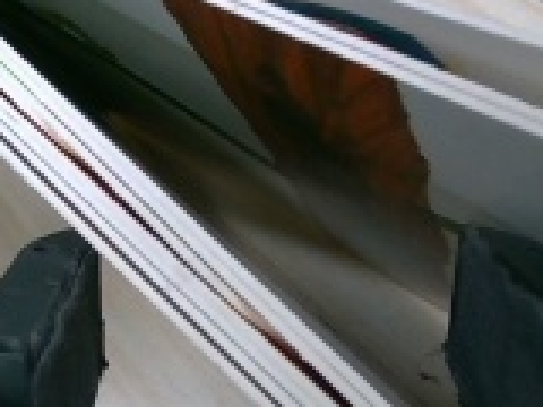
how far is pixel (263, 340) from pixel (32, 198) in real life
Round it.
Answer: Best guess: 7 inches.
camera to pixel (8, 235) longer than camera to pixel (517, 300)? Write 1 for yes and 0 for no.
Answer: 1
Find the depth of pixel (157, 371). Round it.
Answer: 8 inches or so.
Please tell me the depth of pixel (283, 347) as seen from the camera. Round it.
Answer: 4 inches or so.
